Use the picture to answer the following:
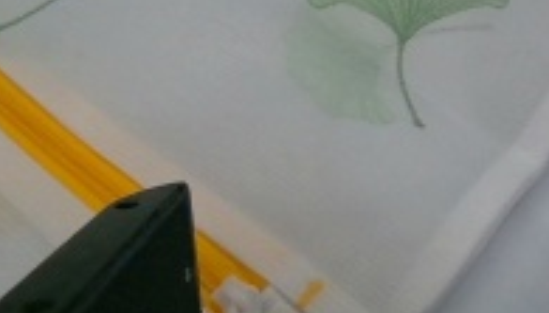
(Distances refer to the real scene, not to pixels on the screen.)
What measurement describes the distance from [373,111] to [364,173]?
0.068ft

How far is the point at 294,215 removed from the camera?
147 mm

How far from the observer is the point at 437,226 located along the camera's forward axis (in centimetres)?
14.5

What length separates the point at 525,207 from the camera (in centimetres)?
15.1

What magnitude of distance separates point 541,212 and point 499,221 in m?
0.014

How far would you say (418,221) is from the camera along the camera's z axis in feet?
0.478

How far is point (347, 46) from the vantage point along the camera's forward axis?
0.180 meters

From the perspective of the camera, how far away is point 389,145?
0.159 m

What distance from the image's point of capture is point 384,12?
189mm

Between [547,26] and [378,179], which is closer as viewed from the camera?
[378,179]

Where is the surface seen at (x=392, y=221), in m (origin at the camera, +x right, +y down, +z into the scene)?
(0.029, 0.016, 0.146)

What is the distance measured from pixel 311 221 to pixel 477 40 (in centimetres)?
8.3

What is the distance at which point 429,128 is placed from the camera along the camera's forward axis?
162 mm

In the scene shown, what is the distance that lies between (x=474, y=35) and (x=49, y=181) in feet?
0.412

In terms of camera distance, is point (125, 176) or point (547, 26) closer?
point (125, 176)

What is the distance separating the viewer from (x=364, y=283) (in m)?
0.136

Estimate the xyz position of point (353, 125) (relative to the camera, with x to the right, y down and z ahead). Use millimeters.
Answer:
(21, -8, 163)

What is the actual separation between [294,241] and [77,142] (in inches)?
2.31

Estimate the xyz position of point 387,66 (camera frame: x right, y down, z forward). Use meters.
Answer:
(0.033, -0.026, 0.176)

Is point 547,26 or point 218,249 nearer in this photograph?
point 218,249
